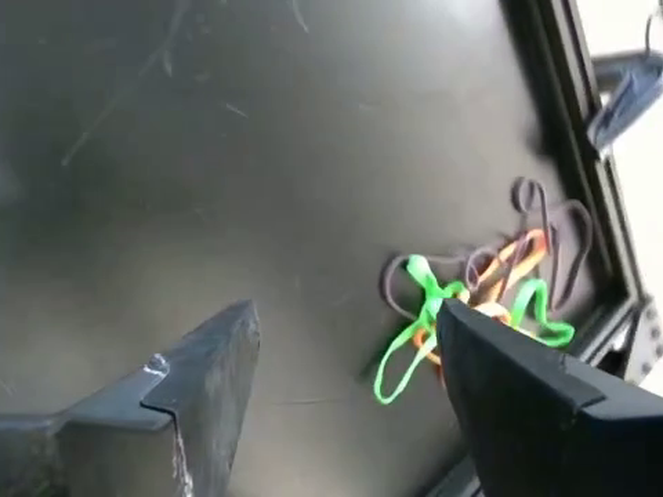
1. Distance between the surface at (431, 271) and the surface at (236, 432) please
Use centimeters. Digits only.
18.6
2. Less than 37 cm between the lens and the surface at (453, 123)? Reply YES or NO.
YES
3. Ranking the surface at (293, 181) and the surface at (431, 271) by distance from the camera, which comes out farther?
surface at (431, 271)
